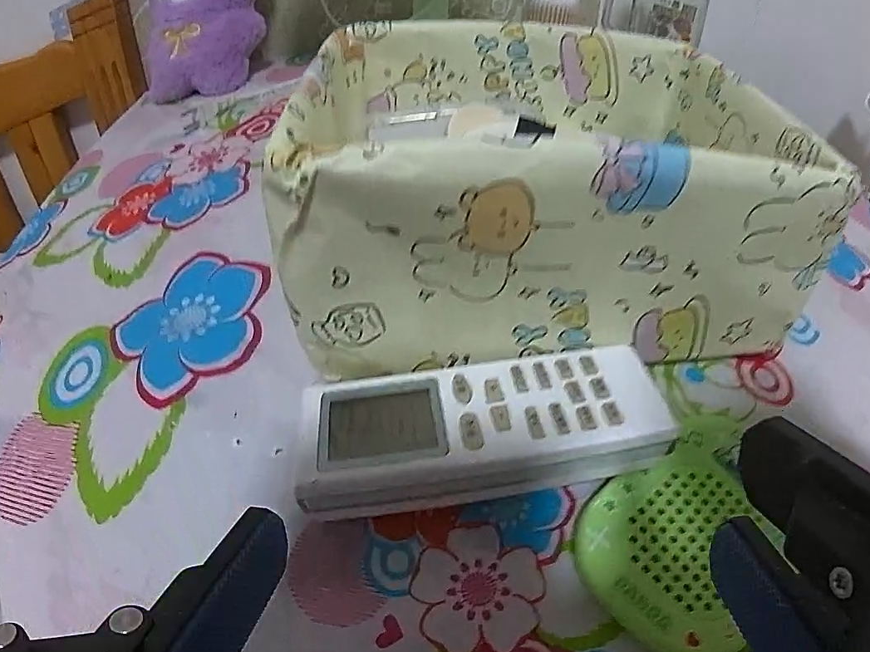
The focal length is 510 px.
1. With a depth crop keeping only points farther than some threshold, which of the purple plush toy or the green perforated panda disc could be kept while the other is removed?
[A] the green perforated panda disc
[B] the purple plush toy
[B] the purple plush toy
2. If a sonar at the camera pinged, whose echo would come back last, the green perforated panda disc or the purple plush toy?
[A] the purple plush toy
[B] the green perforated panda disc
[A] the purple plush toy
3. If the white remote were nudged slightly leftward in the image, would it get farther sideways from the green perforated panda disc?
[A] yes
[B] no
[A] yes
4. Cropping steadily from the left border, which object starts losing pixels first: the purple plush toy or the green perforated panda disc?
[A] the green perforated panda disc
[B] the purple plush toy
[B] the purple plush toy
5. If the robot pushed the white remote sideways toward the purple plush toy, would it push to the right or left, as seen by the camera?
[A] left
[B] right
[A] left
